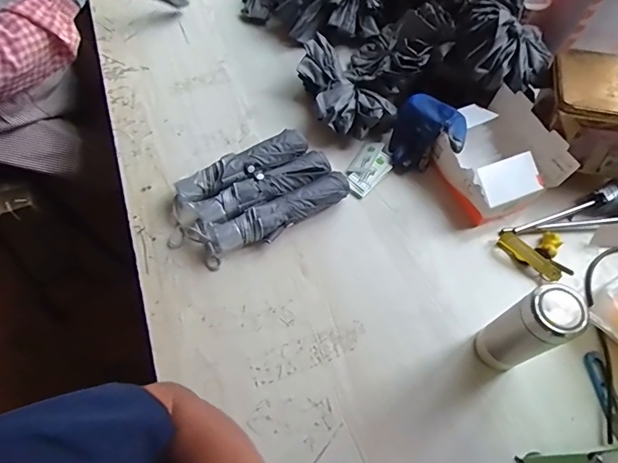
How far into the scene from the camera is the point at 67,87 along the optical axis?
1035 millimetres

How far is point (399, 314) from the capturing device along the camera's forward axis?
0.656 m

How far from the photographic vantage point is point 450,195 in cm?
77.7

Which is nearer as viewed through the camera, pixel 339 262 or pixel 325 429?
pixel 325 429

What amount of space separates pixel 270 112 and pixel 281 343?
46.8 centimetres

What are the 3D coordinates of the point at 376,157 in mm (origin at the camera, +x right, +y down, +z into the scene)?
(123, -136, 786)

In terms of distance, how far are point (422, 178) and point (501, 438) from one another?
1.412 ft

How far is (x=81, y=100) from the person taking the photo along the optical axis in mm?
1075

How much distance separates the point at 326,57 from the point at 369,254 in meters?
0.394

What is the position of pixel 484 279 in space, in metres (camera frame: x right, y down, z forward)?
(0.281, 0.078, 0.690)

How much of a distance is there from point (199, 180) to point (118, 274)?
4.232ft

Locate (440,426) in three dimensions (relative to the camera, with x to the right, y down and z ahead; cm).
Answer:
(17.8, 26.5, 58.4)

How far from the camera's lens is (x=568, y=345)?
629mm

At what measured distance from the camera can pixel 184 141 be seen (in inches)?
32.69

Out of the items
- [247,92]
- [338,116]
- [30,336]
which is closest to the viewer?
[338,116]

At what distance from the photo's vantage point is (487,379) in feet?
2.026

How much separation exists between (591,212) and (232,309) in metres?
0.620

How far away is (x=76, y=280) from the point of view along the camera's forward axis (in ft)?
6.010

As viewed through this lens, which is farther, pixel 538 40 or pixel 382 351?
pixel 538 40

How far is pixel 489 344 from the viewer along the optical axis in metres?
0.588

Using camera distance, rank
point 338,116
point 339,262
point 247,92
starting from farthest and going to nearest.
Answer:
point 247,92
point 338,116
point 339,262

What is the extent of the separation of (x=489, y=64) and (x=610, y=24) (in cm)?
25.2

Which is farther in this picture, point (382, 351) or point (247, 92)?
point (247, 92)
